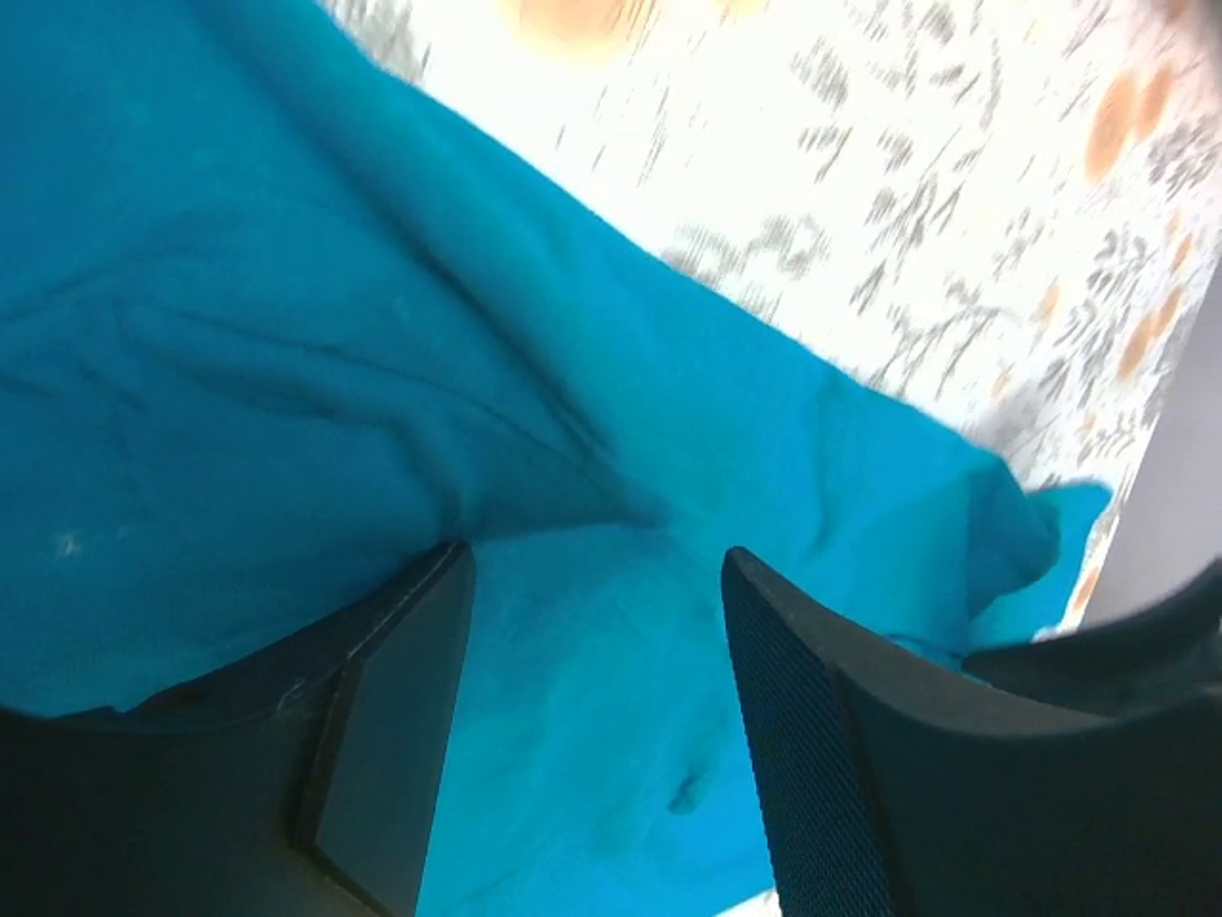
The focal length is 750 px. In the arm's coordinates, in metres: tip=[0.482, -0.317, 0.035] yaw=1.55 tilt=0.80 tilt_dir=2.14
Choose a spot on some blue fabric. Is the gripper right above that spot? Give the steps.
Blue fabric: at (316, 342)
Where the gripper would land: (539, 523)
Offset right in the picture ≈ -0.041 m
Offset up in the picture ≈ 0.048 m
Picture right, in the arm's axes = (cos(yaw), sin(yaw)) = (cos(1.55), sin(1.55)) = (0.021, 1.000)
Picture up, in the arm's axes = (-sin(yaw), cos(yaw)) = (-1.000, 0.021)
Move = offset right * picture right + offset up * picture up = -0.041 * (0.021, 1.000) + 0.048 * (-1.000, 0.021) = (-0.049, -0.040) m
New position = tip + move = (0.482, -0.317) + (-0.049, -0.040) = (0.433, -0.357) m
Distance to move = sqrt((-0.049)^2 + (-0.040)^2) = 0.063 m
Lined up (within 0.02 m)? 0.063 >= 0.02, so no
